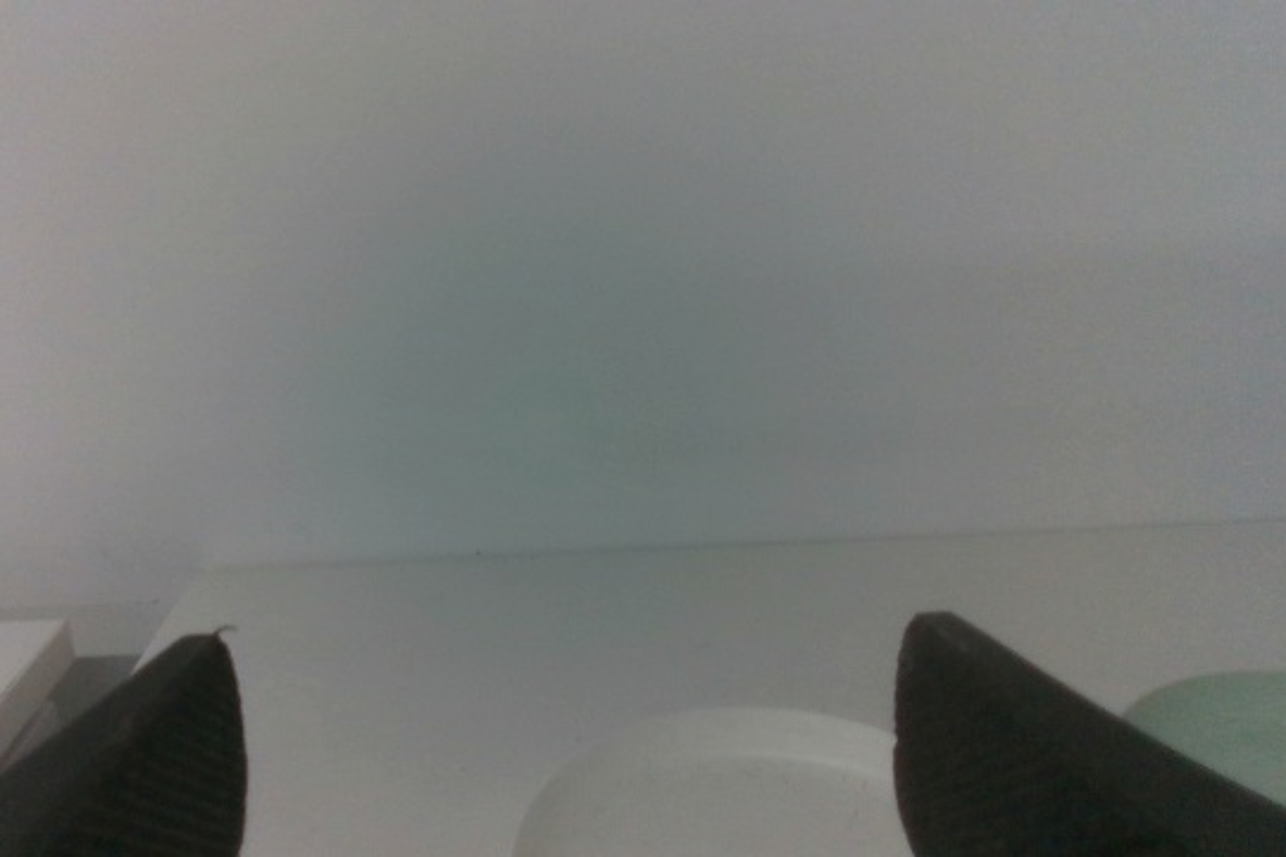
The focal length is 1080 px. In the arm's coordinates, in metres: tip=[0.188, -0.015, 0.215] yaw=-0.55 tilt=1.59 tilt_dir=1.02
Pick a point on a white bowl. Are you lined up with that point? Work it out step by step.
White bowl: at (727, 786)
Spot straight below the gripper: below the picture
Error right in the picture ≈ 0.073 m
Error up in the picture ≈ 0.269 m
Picture right, in the arm's axes = (cos(yaw), sin(yaw)) = (cos(-0.55), sin(-0.55)) = (0.853, -0.523)
Picture up, in the arm's axes = (-sin(yaw), cos(yaw)) = (0.523, 0.853)
Move = error right × picture right + error up × picture up = 0.073 × (0.853, -0.523) + 0.269 × (0.523, 0.853) = (0.203, 0.191) m
Goal = tip + move = (0.188, -0.015) + (0.203, 0.191) = (0.391, 0.176) m
Distance to move = √(0.203² + 0.191²) = 0.279 m
Lined up (within 0.02 m)? 0.279 ≥ 0.02, so no
